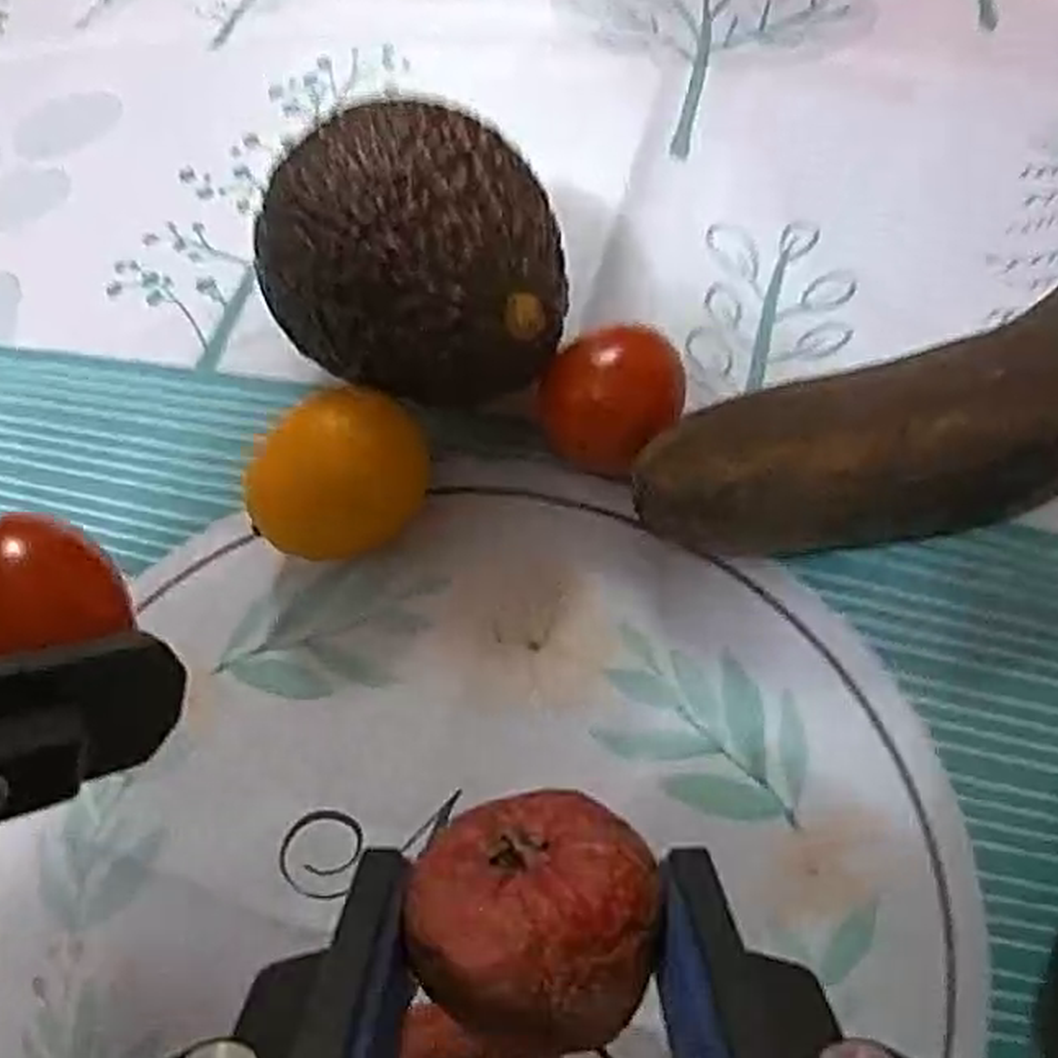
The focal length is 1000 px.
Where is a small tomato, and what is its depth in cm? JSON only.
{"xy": [610, 396], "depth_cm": 18.2}
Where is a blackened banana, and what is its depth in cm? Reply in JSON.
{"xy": [919, 429], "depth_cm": 16.1}
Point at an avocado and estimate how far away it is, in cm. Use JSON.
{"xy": [412, 244], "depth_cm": 16.5}
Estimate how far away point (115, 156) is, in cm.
26.7
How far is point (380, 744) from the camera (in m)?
0.184
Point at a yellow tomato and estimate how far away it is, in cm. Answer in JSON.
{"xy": [340, 475], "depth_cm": 17.9}
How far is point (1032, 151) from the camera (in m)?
0.225
